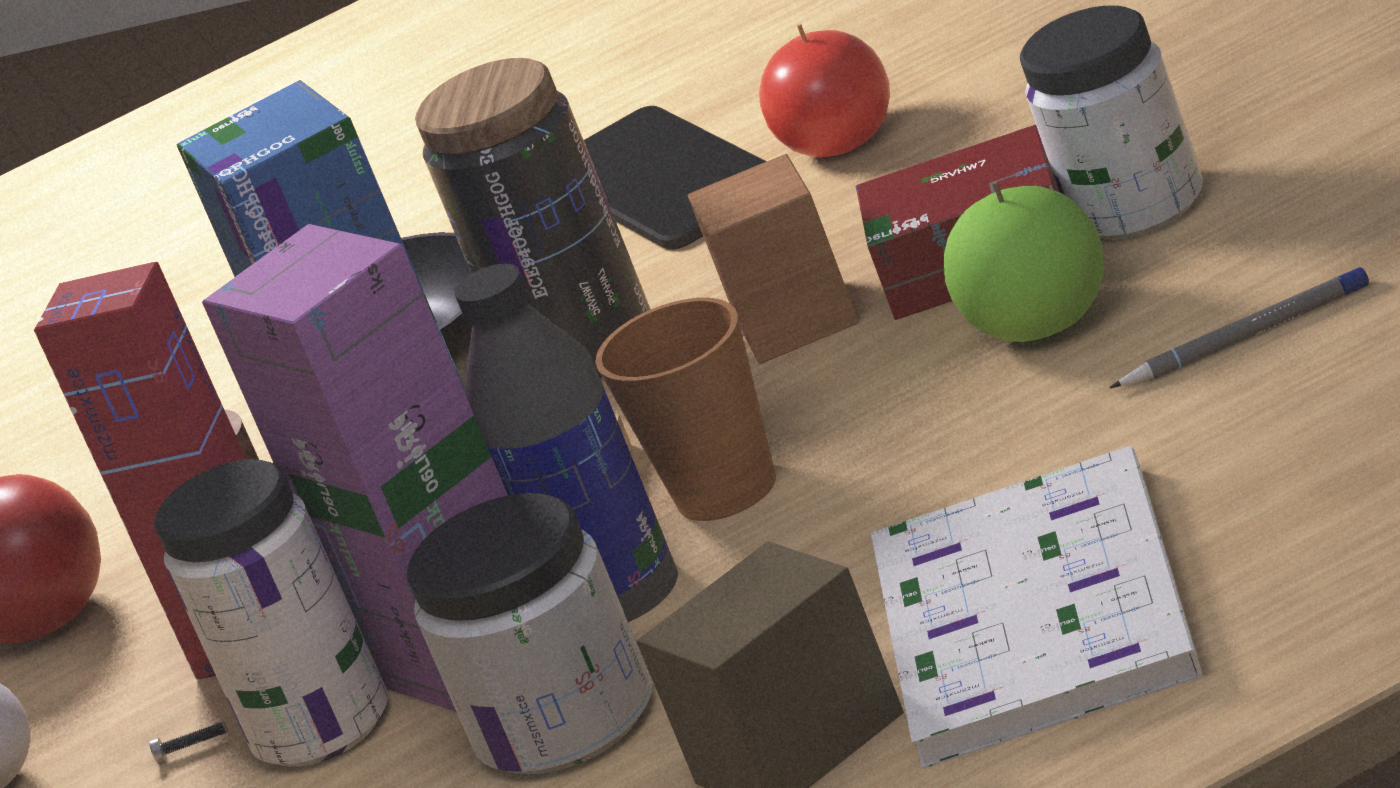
For the box near (358, 421) versus point (848, 174), the deeper object is point (848, 174).
The depth of the jar near (1111, 121) is 2.35 meters.
The real-world distance between point (706, 455) and the box near (358, 421) is approximately 0.19 meters.
